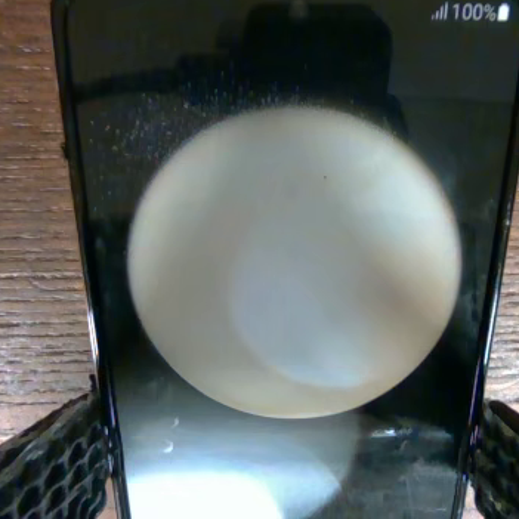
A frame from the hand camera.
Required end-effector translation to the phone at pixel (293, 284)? The fingertips need to go 0.1 cm to the left, 2.9 cm up and 0.5 cm forward.
